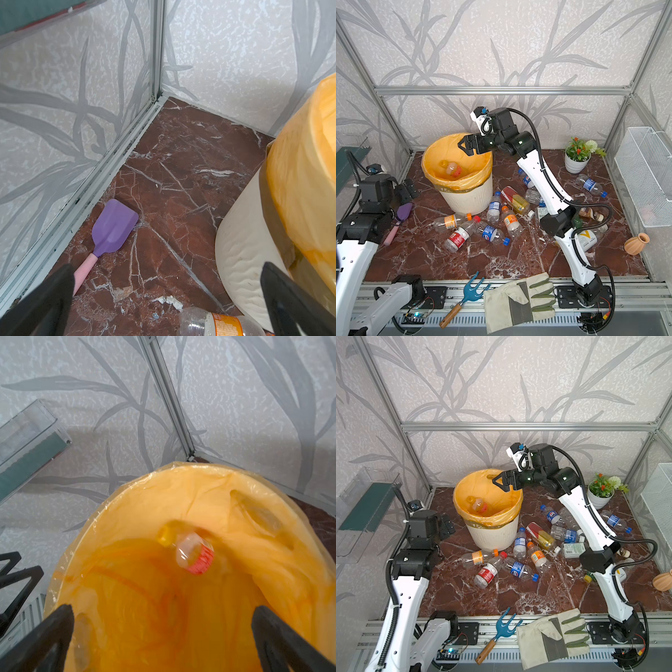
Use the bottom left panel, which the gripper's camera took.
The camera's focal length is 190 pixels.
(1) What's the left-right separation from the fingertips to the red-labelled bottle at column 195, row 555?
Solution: Right 63 millimetres
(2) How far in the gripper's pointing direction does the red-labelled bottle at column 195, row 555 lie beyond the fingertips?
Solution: 190 millimetres
